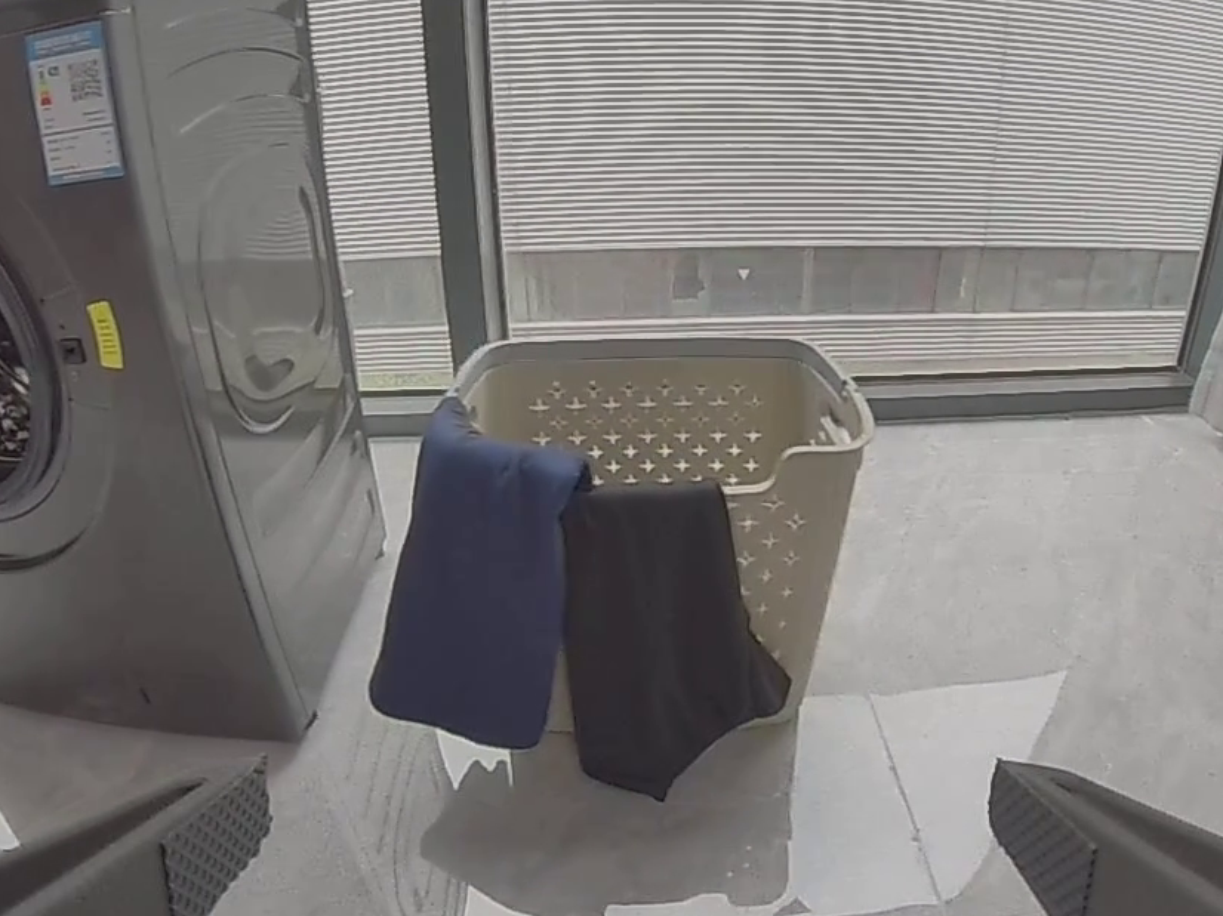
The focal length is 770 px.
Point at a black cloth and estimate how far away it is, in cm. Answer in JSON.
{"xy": [671, 665], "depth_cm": 63.8}
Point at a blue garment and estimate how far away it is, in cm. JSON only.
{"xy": [474, 625], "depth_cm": 62.5}
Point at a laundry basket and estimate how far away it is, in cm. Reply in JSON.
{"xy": [760, 421], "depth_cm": 85.5}
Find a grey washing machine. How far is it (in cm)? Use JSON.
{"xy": [19, 317], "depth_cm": 52.7}
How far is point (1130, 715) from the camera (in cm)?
71.9
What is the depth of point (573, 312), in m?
1.369
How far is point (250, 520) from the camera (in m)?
0.651
